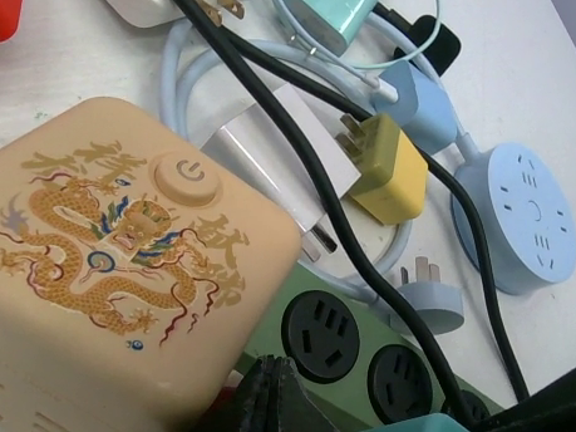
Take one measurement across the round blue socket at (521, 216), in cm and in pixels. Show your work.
Real size ~ 9.4 cm
Edge pixels: (496, 148), (547, 284)
Size in pixels = sqrt((547 - 496)**2 + (284 - 148)**2) = 145 px
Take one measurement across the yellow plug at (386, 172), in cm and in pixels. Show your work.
Real size ~ 5.7 cm
Edge pixels: (374, 117), (398, 223)
Size in pixels = sqrt((398 - 374)**2 + (223 - 117)**2) = 109 px
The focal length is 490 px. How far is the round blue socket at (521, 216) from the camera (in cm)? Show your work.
Distance from the camera = focal length * real size / size in pixels = 490 * 9.4 / 145 = 31.8 cm
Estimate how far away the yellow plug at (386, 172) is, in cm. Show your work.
Distance from the camera = focal length * real size / size in pixels = 490 * 5.7 / 109 = 25.6 cm
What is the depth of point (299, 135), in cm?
20.7
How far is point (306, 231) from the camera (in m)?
0.205
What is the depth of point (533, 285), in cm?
31.6
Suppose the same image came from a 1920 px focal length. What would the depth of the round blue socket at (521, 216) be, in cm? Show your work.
Distance from the camera = focal length * real size / size in pixels = 1920 * 9.4 / 145 = 124.5 cm
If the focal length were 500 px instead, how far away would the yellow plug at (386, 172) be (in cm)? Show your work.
Distance from the camera = focal length * real size / size in pixels = 500 * 5.7 / 109 = 26.1 cm
